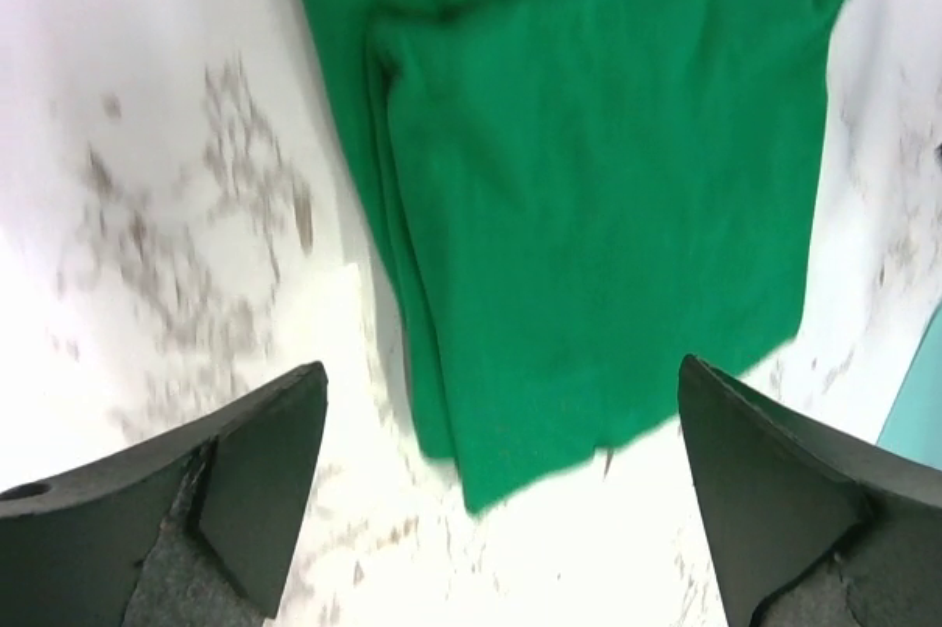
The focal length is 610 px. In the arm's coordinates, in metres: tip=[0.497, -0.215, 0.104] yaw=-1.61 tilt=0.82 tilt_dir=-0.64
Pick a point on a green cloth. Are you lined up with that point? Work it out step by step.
Green cloth: at (579, 108)
Going straight down, the gripper lands at: (378, 302)
Gap right in the picture ≈ 0.063 m
Gap up in the picture ≈ 0.068 m
Picture right, in the arm's axes = (cos(yaw), sin(yaw)) = (cos(-1.61), sin(-1.61)) = (-0.039, -0.999)
Picture up, in the arm's axes = (-sin(yaw), cos(yaw)) = (0.999, -0.039)
Move = gap right × picture right + gap up × picture up = 0.063 × (-0.039, -0.999) + 0.068 × (0.999, -0.039) = (0.065, -0.066) m
New position = tip + move = (0.497, -0.215) + (0.065, -0.066) = (0.562, -0.281) m
Length of the move = √(0.065² + (-0.066)²) = 0.093 m
Lined up (within 0.02 m)? 0.093 ≥ 0.02, so no
